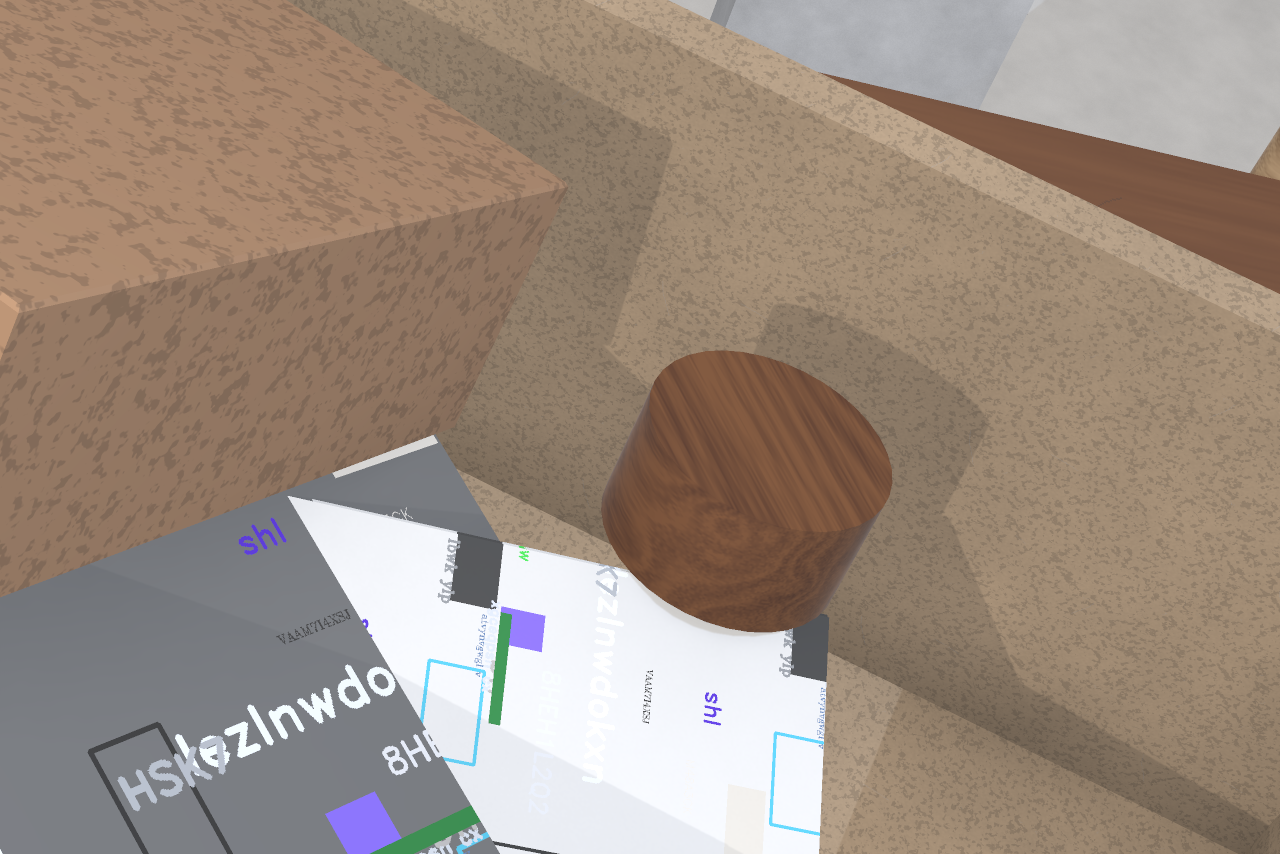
How far apart are the cylinder at (745, 491) and the spot at pixel (235, 170) in real space, point to point? -> 0.125 m.
Is the cylinder at (745, 491) or is the spot at pixel (1126, 603) the farther one from the camera? -> The spot at pixel (1126, 603).
Now find how far the spot at pixel (947, 151) is from the spot at pixel (1126, 603). -> 0.131 m.
